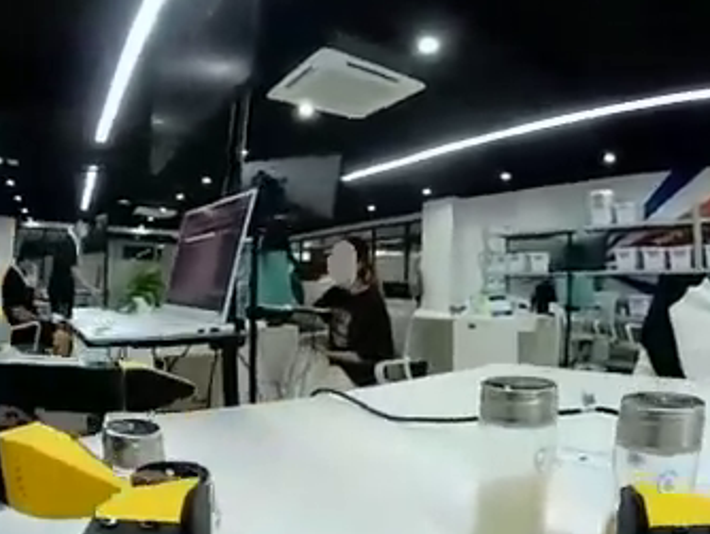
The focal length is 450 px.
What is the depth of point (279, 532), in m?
0.29
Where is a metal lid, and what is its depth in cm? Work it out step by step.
Pixel: (515, 401)
Opposite edges: (481, 402), (558, 402)
Apparent size = 558 - 481 = 77 px
Actual size ≈ 5.1 cm
Distance from the camera = focal length * actual size / apparent size = 450 * 5.1 / 77 = 29.8 cm
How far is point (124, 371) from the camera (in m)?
0.21
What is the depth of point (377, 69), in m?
2.91
